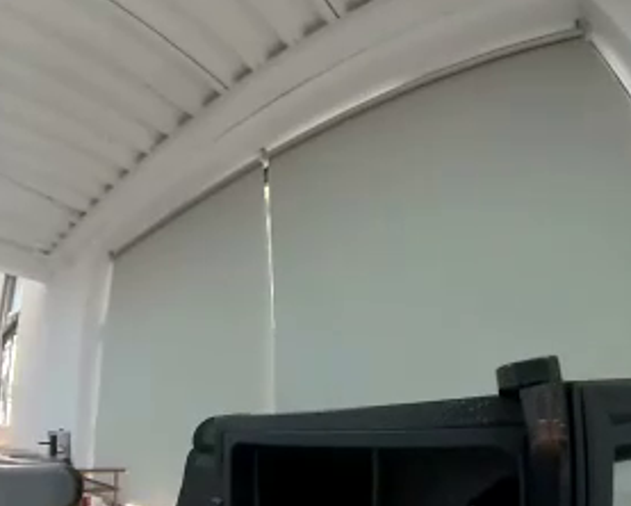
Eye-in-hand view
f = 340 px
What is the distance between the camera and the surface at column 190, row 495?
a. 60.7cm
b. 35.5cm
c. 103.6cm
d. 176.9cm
c
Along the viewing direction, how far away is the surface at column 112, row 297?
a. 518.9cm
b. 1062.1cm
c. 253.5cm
c
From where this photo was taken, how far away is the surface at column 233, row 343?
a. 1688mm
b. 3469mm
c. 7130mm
a
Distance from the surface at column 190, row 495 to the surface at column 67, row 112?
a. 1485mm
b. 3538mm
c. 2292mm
c
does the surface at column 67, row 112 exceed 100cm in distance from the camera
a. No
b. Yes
b
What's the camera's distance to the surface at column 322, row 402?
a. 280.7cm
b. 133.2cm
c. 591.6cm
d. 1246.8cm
b
